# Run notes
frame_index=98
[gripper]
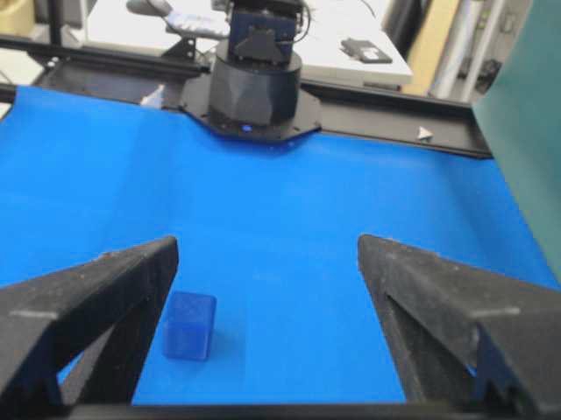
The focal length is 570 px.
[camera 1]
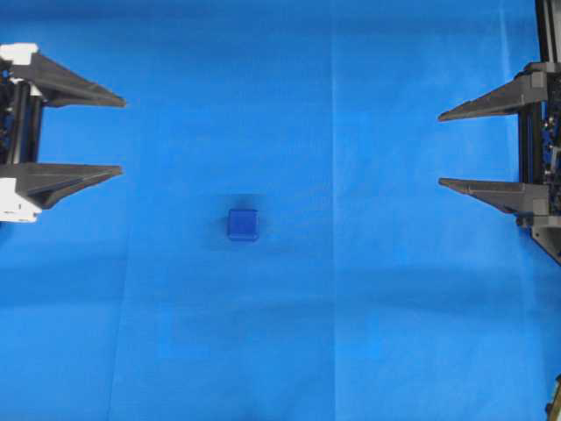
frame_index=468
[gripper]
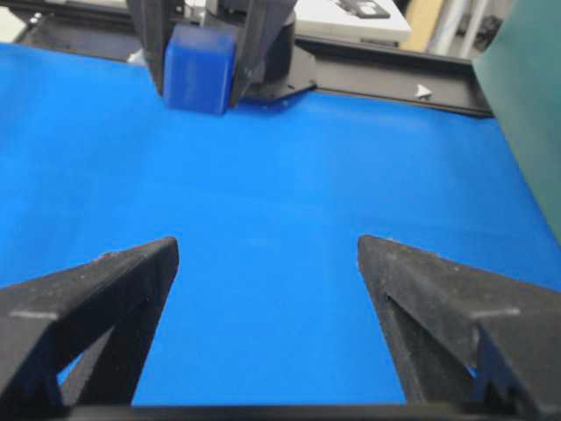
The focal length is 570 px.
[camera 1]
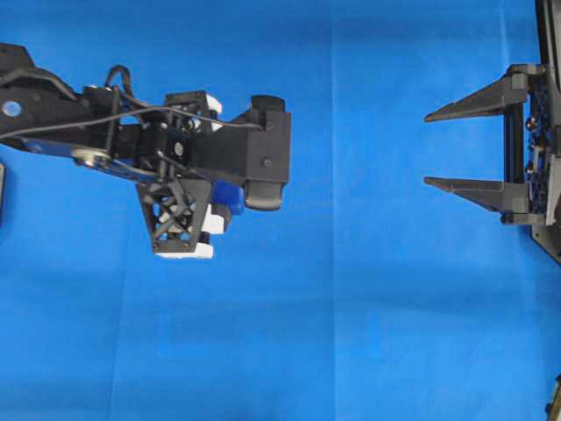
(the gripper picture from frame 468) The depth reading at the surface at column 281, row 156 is 656 mm.
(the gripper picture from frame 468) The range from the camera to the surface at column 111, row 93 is 691 mm.
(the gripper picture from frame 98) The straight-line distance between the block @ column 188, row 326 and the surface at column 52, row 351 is 361 mm.
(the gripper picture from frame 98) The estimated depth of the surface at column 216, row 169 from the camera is 695 mm.
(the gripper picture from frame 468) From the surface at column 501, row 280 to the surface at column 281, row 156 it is 557 mm.
